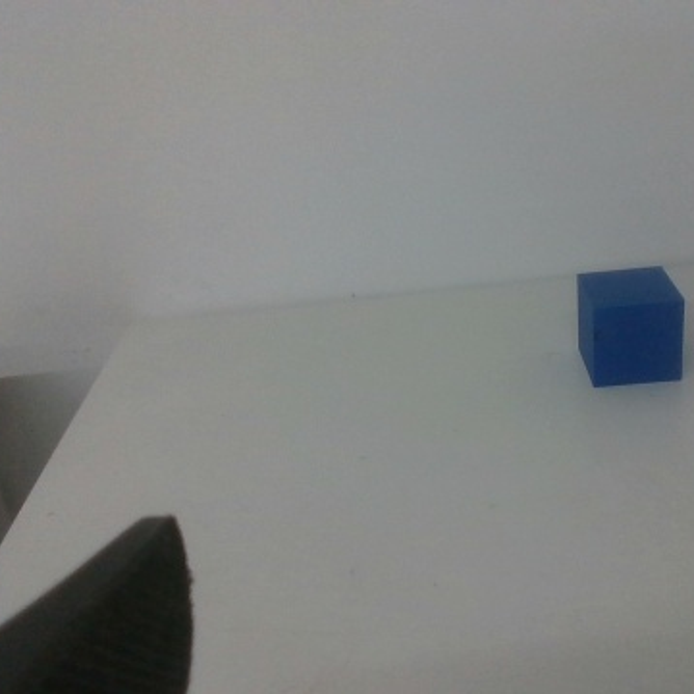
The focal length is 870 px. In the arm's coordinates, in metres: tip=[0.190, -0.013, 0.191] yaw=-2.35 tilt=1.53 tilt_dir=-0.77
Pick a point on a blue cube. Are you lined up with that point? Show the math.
Blue cube: at (633, 311)
Spot straight below the gripper: below the image
Offset right in the image ≈ 0.096 m
Offset up in the image ≈ 0.342 m
Image right, in the arm's axes = (cos(yaw), sin(yaw)) = (cos(-2.35), sin(-2.35)) = (-0.703, -0.711)
Image up, in the arm's axes = (-sin(yaw), cos(yaw)) = (0.711, -0.703)
Move = offset right × image right + offset up × image up = 0.096 × (-0.703, -0.711) + 0.342 × (0.711, -0.703) = (0.176, -0.309) m
Target = tip + move = (0.190, -0.013) + (0.176, -0.309) = (0.366, -0.322) m
Distance to move = √(0.176² + (-0.309)²) = 0.356 m
Lined up (within 0.02 m)? 0.356 ≥ 0.02, so no
